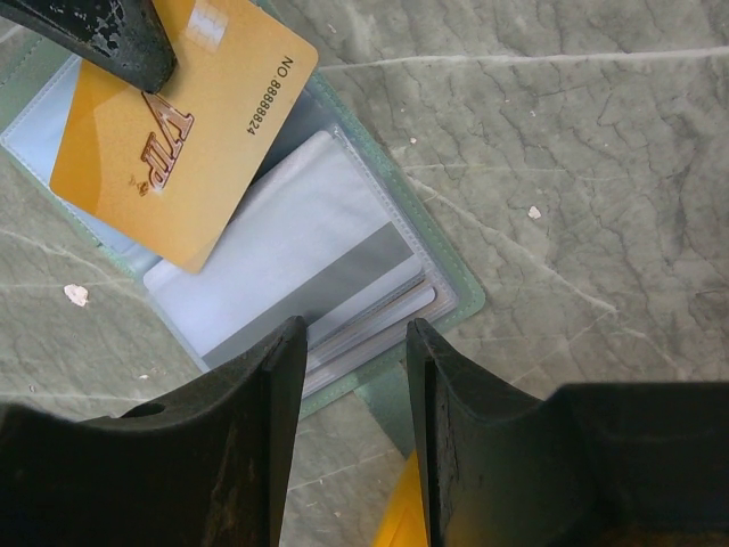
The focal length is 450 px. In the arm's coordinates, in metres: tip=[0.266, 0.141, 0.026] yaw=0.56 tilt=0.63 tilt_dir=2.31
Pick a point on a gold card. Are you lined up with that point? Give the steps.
Gold card: at (161, 165)
Spot straight below the gripper: (364, 318)
Offset right in the image ≈ -0.062 m
Offset up in the image ≈ 0.050 m
Image right, in the arm's axes = (cos(yaw), sin(yaw)) = (cos(0.56), sin(0.56)) = (0.847, 0.531)
Image up, in the arm's axes = (-sin(yaw), cos(yaw)) = (-0.531, 0.847)
Move = offset right × image right + offset up × image up = -0.062 × (0.847, 0.531) + 0.050 × (-0.531, 0.847) = (-0.079, 0.009) m
Target = tip + move = (0.266, 0.141) + (-0.079, 0.009) = (0.187, 0.150) m
Length of the move = √((-0.079)² + 0.009²) = 0.080 m
Lined up (within 0.02 m)? 0.080 ≥ 0.02, so no
